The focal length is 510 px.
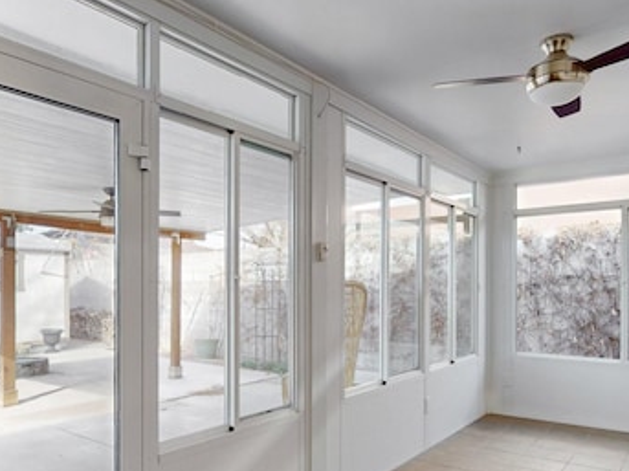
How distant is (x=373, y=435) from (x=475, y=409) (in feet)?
6.45

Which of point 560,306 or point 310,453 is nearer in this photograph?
point 310,453

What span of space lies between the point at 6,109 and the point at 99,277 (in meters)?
0.67

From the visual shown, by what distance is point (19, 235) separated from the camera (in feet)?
6.60

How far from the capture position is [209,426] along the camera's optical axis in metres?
2.48

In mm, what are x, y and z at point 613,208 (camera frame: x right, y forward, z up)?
(2905, 4667, 265)

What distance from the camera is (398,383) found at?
3805mm

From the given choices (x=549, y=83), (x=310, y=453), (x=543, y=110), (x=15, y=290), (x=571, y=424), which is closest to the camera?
(x=15, y=290)

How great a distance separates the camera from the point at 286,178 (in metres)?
3.04

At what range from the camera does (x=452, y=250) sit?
474 centimetres

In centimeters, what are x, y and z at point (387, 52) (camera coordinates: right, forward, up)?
(42, 284, 98)

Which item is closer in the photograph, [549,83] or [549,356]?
[549,83]

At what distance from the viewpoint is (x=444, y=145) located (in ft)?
14.8

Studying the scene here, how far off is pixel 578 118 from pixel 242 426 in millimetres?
3163

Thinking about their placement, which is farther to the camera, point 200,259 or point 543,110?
point 543,110

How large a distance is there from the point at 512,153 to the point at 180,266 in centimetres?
344

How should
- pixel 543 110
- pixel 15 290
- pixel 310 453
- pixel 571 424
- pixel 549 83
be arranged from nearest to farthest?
pixel 15 290, pixel 549 83, pixel 310 453, pixel 543 110, pixel 571 424

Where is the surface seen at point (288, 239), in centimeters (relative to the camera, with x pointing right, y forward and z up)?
(-13, 302, -3)

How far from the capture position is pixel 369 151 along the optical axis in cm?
375

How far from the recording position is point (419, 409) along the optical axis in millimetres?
4027

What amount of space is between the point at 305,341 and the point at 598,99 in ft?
8.28

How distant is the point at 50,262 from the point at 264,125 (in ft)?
4.38

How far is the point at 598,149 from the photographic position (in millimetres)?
4446
